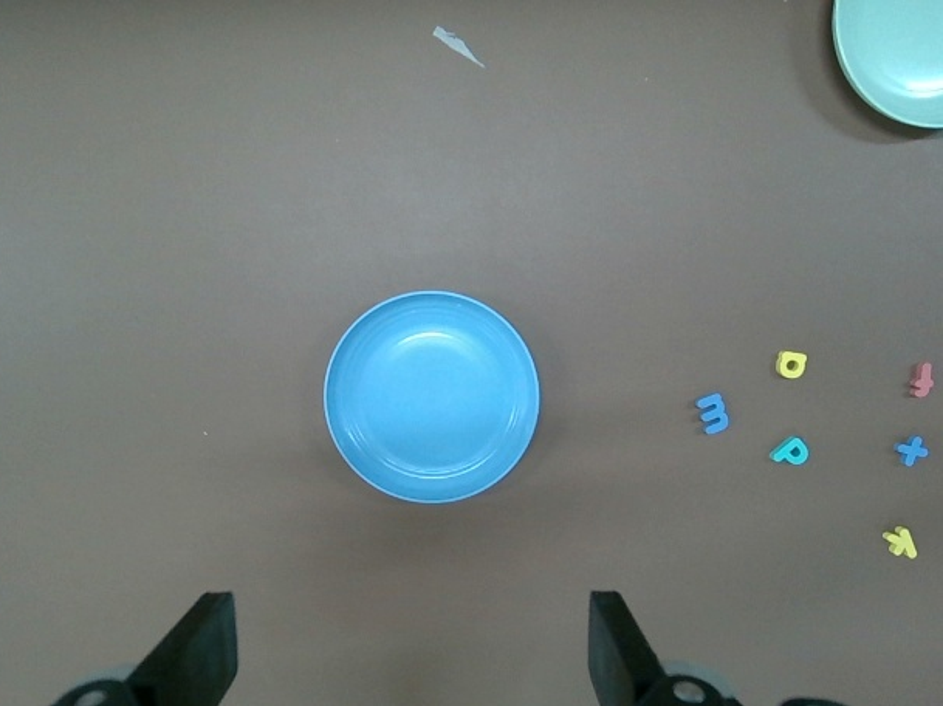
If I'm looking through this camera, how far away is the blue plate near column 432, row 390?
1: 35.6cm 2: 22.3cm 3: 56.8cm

3: 56.8cm

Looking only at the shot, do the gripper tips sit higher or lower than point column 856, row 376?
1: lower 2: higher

1: lower

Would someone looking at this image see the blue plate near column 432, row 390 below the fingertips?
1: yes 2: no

2: no

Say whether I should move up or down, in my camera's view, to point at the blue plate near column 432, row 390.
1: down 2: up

2: up

